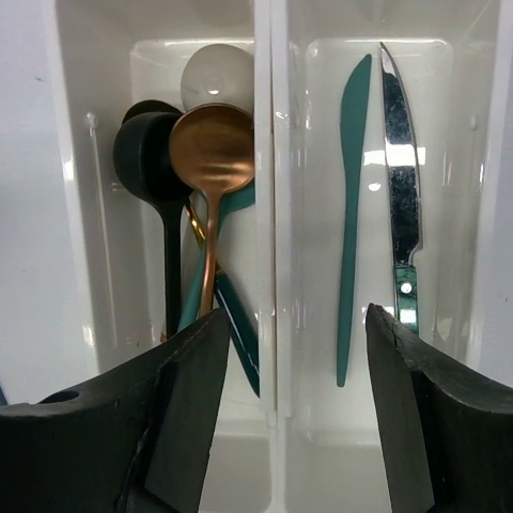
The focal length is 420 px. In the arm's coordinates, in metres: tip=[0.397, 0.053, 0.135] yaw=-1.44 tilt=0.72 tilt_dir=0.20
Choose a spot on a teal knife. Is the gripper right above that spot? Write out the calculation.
Teal knife: at (356, 93)
Spot straight below the gripper: (314, 264)
Error right in the image ≈ 0.025 m
Error up in the image ≈ 0.097 m
Image right, in the arm's axes = (cos(yaw), sin(yaw)) = (cos(-1.44), sin(-1.44)) = (0.130, -0.991)
Image up, in the arm's axes = (-sin(yaw), cos(yaw)) = (0.991, 0.130)
Move = error right · image right + error up · image up = 0.025 · (0.130, -0.991) + 0.097 · (0.991, 0.130) = (0.099, -0.012) m
Goal = tip + move = (0.397, 0.053) + (0.099, -0.012) = (0.496, 0.041) m
Length of the move = √(0.099² + (-0.012)²) = 0.100 m
Lined up (within 0.02 m)? 0.100 ≥ 0.02, so no
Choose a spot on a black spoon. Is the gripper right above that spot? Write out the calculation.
Black spoon: at (144, 171)
Spot straight below the gripper: (314, 264)
Error right in the image ≈ -0.081 m
Error up in the image ≈ 0.055 m
Image right, in the arm's axes = (cos(yaw), sin(yaw)) = (cos(-1.44), sin(-1.44)) = (0.130, -0.991)
Image up, in the arm's axes = (-sin(yaw), cos(yaw)) = (0.991, 0.130)
Move = error right · image right + error up · image up = -0.081 · (0.130, -0.991) + 0.055 · (0.991, 0.130) = (0.044, 0.087) m
Goal = tip + move = (0.397, 0.053) + (0.044, 0.087) = (0.441, 0.140) m
Length of the move = √(0.044² + 0.087²) = 0.097 m
Lined up (within 0.02 m)? 0.097 ≥ 0.02, so no
